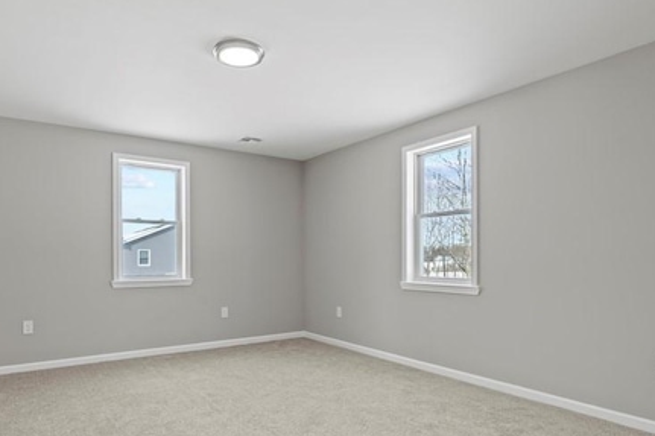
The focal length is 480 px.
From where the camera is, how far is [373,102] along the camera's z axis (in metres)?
4.10

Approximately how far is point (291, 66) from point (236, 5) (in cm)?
82

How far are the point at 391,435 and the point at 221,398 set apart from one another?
1340 mm

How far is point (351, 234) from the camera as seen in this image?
5.40 metres

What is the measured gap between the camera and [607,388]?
3122 mm

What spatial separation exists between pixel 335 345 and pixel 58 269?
3047 mm

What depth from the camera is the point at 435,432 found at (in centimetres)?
280

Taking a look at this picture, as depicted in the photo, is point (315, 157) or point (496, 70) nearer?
point (496, 70)

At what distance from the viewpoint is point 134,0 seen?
2474 millimetres

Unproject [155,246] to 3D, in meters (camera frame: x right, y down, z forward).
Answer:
(-1.89, 0.32, 5.12)

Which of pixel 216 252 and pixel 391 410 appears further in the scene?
pixel 216 252

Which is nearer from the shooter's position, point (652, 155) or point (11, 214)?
point (652, 155)

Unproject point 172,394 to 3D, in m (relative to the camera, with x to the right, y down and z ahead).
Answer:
(-1.19, 1.35, 3.49)

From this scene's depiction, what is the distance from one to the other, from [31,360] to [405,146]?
409cm

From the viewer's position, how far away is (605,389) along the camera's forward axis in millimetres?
3129

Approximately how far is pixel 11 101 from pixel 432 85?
3.37m

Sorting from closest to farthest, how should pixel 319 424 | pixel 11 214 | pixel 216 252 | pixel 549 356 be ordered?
1. pixel 319 424
2. pixel 549 356
3. pixel 11 214
4. pixel 216 252

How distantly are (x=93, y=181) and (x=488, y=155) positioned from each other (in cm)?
371

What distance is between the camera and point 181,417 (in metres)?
2.98

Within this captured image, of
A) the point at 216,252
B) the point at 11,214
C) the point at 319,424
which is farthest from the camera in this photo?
the point at 216,252

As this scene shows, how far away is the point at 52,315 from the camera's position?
435 centimetres

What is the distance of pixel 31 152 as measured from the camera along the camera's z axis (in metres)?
4.37

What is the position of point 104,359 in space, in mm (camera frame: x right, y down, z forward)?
(-2253, 1422, 4570)
